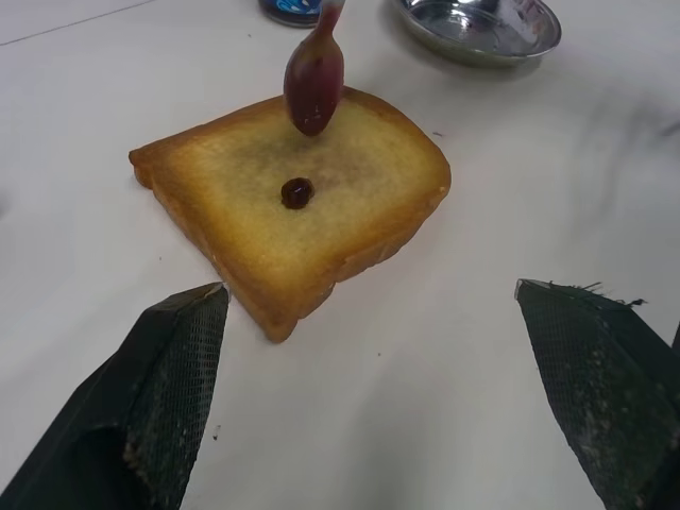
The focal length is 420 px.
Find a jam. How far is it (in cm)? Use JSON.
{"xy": [299, 190], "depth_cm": 18.6}
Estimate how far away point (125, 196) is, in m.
0.201
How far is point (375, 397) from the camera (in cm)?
16.5
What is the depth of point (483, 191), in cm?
24.1
